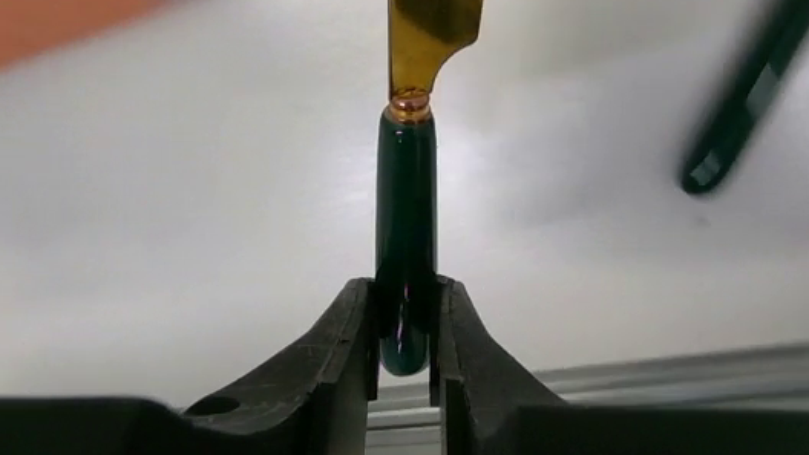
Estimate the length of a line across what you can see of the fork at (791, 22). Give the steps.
Physical size ≈ 1.1 cm
Endpoints: (772, 11), (808, 32)
Size in pixels = √((808 - 772)² + (32 - 11)²) = 42 px
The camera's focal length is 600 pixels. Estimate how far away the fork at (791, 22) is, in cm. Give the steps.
Distance = focal length · physical size / size in pixels = 600 · 1.1 / 42 = 15.7 cm
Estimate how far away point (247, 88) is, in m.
0.207
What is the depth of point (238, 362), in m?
0.287
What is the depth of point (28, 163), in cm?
24.5
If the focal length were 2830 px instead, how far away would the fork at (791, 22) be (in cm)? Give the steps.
Distance = focal length · physical size / size in pixels = 2830 · 1.1 / 42 = 74.1 cm
